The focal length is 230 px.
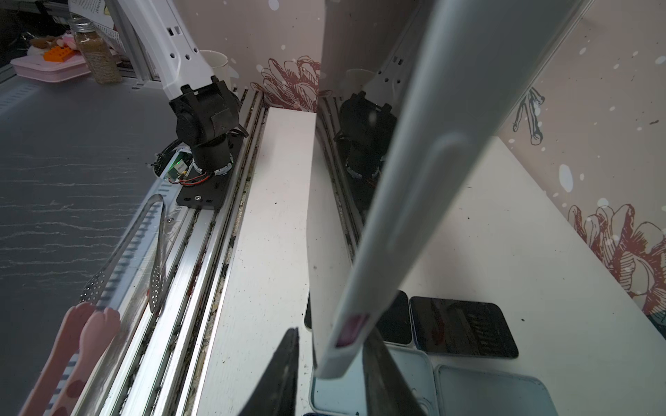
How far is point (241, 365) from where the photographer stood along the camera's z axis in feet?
0.900

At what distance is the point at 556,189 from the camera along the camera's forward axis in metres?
0.576

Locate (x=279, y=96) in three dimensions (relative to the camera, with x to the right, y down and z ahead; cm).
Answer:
(-15.4, -29.5, 68.6)

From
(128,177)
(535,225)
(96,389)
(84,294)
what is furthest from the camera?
(535,225)

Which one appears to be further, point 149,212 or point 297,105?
point 297,105

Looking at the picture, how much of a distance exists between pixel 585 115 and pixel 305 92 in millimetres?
679

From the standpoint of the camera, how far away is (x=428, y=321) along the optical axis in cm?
33.4

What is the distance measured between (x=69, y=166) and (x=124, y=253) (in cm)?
21.7

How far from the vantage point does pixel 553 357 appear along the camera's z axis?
1.103ft

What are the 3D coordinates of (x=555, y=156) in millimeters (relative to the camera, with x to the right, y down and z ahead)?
(560, -113, 585)

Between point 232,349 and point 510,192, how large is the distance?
645 millimetres

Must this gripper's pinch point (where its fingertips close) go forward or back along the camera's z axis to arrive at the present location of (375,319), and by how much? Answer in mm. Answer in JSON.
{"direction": "back", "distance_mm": 38}

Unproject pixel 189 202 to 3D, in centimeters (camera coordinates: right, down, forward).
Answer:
(-23.7, -0.3, 39.0)

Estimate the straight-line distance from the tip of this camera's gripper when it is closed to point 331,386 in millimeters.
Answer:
232

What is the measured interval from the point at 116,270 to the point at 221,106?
0.259 m

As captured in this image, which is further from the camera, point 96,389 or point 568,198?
point 568,198

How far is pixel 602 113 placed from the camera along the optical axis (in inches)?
19.74

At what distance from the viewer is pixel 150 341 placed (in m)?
0.275

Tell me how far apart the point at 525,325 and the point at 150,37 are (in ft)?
2.143

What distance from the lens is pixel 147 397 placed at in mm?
244

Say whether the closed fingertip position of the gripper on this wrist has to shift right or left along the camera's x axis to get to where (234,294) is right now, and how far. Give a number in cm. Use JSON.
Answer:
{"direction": "left", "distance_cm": 13.3}

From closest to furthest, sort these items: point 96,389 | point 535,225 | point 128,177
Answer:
point 96,389, point 128,177, point 535,225

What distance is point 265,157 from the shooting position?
50.5 centimetres

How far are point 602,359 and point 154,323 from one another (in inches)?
24.67

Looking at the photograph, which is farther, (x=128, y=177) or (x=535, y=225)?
(x=535, y=225)

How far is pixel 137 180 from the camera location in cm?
40.7

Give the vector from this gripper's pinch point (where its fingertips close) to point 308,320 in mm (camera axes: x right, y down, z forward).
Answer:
(-31, 95, 218)
